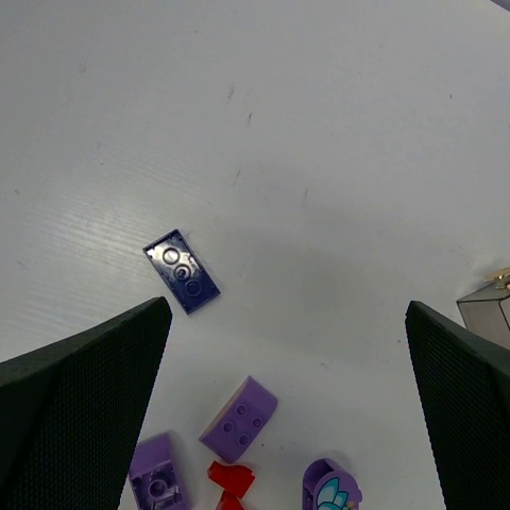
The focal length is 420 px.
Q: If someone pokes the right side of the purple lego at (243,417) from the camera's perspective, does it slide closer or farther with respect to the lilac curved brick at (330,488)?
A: farther
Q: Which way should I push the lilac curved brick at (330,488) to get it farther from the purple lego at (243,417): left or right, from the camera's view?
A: right
